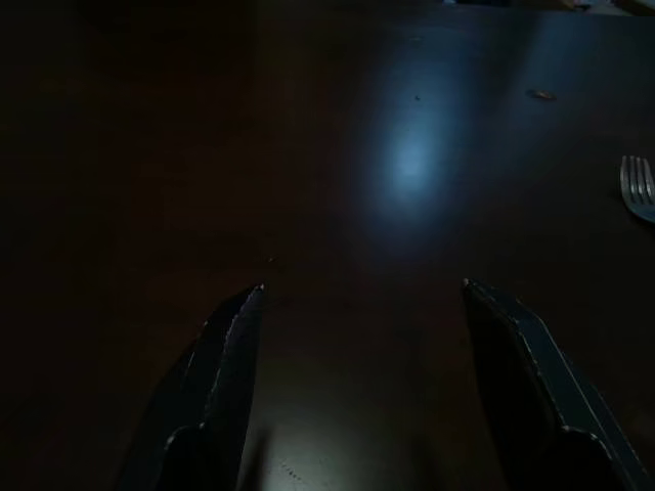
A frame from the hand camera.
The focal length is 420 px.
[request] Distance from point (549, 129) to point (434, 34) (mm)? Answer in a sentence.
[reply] I get 219 mm.
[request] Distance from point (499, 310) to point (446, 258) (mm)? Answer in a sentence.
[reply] I get 137 mm.
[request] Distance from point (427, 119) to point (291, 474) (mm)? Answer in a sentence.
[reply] I get 287 mm.
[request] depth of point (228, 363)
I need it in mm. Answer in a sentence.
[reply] I'd estimate 77 mm.
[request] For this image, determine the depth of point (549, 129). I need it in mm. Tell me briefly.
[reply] Somewhere near 344 mm.
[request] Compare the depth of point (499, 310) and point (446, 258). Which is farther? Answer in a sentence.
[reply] The more distant is point (446, 258).
